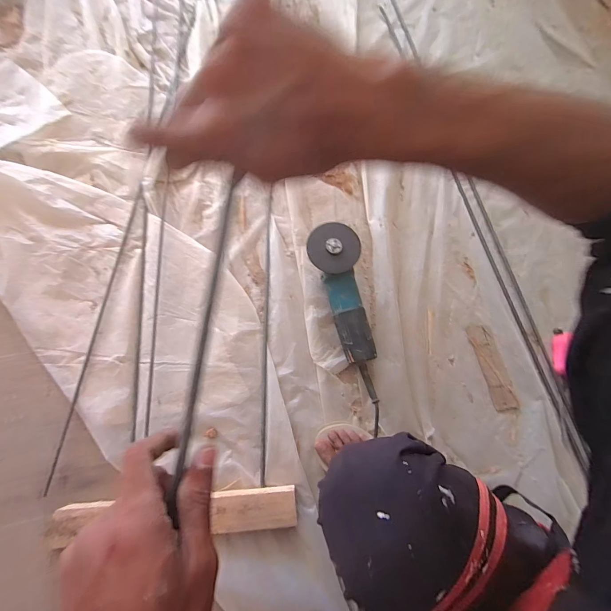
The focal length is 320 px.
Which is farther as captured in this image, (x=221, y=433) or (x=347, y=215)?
(x=347, y=215)

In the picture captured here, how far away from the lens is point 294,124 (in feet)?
0.489

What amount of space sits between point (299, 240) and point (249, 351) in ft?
0.846

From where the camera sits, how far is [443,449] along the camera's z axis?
59.0 centimetres

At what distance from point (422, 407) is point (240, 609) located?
0.439 m

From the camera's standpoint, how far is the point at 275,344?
0.636 metres

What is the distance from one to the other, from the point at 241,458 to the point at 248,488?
50mm

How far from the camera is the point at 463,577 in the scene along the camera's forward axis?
20.8 centimetres

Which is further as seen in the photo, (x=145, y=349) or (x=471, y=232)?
(x=471, y=232)

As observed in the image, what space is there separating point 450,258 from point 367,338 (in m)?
0.281

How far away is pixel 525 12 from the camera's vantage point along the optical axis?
0.919 metres

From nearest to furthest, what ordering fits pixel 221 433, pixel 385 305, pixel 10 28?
pixel 221 433, pixel 385 305, pixel 10 28

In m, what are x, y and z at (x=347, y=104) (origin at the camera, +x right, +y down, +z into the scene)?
(0.020, -0.095, 0.151)

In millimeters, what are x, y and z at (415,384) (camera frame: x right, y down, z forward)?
(211, 151, 615)

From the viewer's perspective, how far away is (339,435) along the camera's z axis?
0.567m

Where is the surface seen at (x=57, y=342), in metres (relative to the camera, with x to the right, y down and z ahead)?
(-0.478, 0.071, 0.618)

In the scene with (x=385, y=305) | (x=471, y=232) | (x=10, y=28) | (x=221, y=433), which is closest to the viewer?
(x=221, y=433)

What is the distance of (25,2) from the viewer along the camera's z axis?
902 mm

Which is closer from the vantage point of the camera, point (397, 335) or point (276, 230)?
point (397, 335)

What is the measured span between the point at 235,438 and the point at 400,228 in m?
0.551

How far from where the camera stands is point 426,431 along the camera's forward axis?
1.926 feet

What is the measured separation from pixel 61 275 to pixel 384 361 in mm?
663

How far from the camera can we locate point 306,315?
64.6 cm
